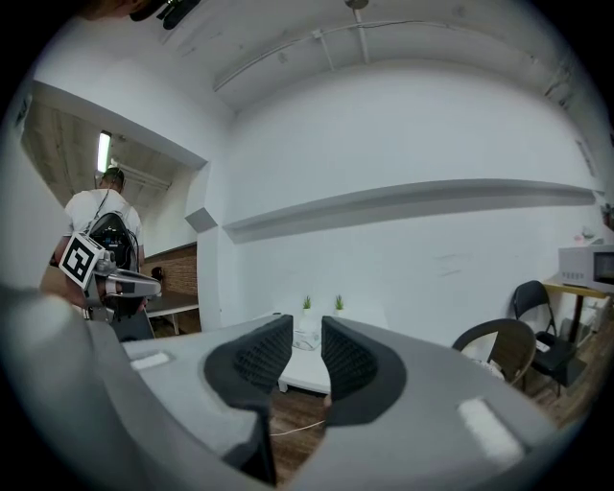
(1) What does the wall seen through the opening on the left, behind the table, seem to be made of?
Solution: The lower part of it looks like brick.
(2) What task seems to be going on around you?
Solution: A person wearing a backpack seems to be moving through the space with a hand-held gripper, perhaps to record demonstrations.
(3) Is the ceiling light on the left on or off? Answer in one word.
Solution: On
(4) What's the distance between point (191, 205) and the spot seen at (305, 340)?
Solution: The distance separating point (191, 205) and the spot seen at (305, 340) is roughly 151.7 centimetres.
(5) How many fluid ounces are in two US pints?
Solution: Two US pints contain 32 US fluid ounces.
